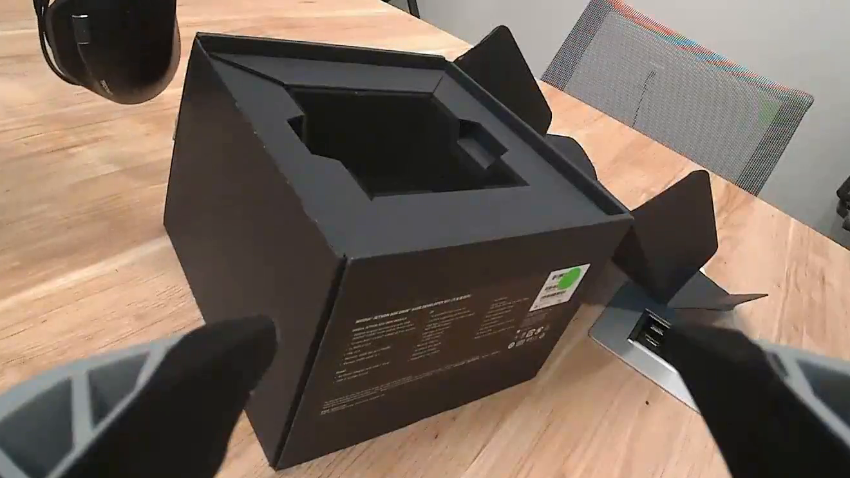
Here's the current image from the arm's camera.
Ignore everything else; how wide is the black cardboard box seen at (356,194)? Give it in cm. 26
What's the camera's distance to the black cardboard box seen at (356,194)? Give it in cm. 32
